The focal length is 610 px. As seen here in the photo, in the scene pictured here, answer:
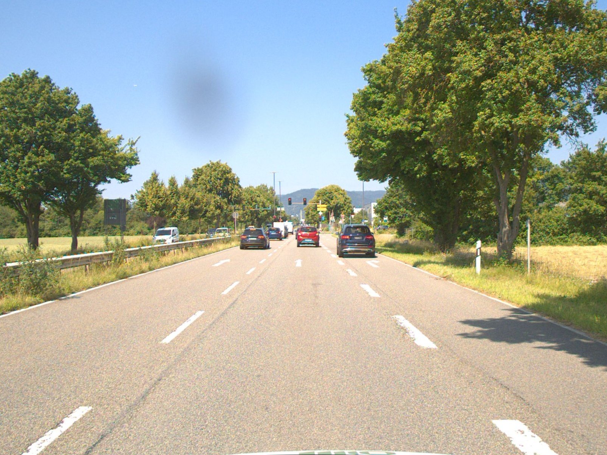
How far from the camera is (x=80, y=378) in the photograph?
249 inches

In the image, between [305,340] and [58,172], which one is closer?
[305,340]

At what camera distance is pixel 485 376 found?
20.9 ft

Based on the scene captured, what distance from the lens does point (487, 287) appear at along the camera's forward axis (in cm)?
1499

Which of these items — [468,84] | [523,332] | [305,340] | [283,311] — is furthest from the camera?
[468,84]

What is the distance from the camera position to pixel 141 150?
180ft

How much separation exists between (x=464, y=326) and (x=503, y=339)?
3.70ft

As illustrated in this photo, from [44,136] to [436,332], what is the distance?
137 feet

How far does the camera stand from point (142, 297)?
1357cm

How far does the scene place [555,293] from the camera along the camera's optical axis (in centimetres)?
1425

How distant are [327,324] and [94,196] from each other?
46.8m

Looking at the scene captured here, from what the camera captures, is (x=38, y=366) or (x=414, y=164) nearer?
(x=38, y=366)

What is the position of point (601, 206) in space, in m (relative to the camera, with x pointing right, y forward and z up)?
(31.23, 63.49, 2.11)

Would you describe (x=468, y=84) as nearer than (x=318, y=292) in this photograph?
No

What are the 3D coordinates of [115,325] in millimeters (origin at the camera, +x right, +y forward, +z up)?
(-2897, 9525, -1449)

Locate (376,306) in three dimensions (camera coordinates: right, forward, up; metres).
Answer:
(1.41, 11.90, -1.47)

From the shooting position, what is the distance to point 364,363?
6.90m

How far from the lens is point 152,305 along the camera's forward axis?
39.5 ft

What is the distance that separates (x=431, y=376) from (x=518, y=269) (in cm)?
1357

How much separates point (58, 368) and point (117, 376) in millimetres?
830

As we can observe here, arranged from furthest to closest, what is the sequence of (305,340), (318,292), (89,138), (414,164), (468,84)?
(89,138) > (414,164) > (468,84) > (318,292) > (305,340)

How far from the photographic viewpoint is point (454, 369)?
6.63 m

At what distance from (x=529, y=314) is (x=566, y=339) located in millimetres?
2515
